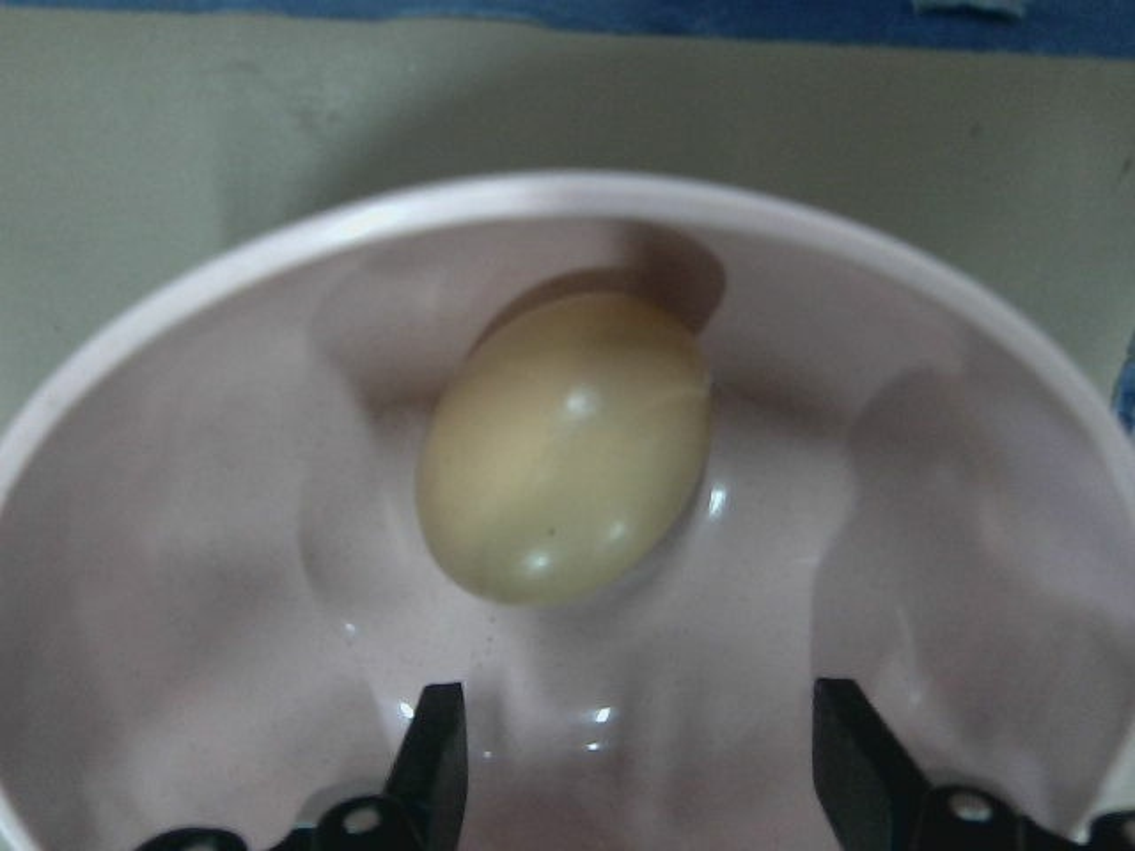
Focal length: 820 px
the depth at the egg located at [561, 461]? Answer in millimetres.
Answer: 122 mm from the camera.
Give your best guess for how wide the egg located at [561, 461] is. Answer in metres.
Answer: Roughly 0.042 m.
